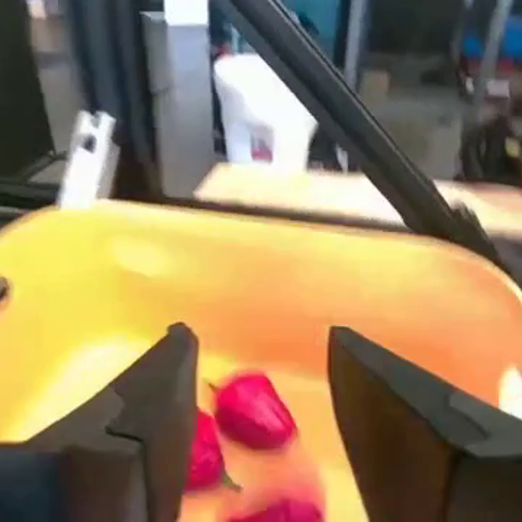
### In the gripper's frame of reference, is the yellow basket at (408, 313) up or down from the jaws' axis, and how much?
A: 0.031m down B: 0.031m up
A: 0.031m down

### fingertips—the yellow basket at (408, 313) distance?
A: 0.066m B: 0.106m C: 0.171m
B: 0.106m

